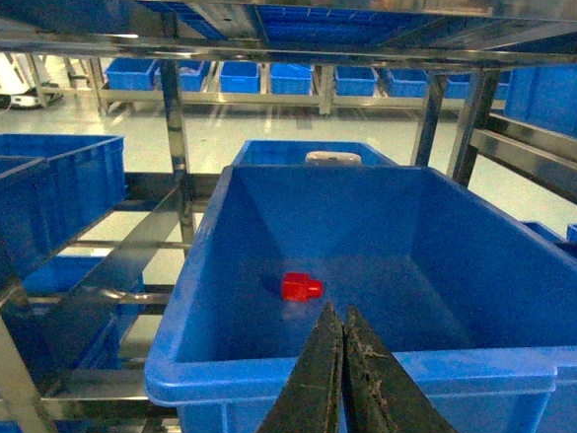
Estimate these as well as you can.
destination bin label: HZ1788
**Question:** How far from the camera would you say pixel (409, 316) is (inches)? No need to be exact.
**Answer:** 22 in

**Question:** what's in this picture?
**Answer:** a dark gripper tip in front of an open blue bin holding a small red object, with metal racking and more blue bins around it.

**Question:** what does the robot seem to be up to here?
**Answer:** picking an item from a bin

**Question:** is the red block at pixel (302, 286) more distant from the lens than pixel (174, 169)
Answer yes or no.
**Answer:** No

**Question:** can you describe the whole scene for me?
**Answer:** a large blue bin sits on a metal frame with a small red object inside it, and a dark pointed gripper reaches in from the bottom edge. more blue bins are around it and in the background, among metal posts and rails. the floor behind looks pale.

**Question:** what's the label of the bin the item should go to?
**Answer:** HZ1788

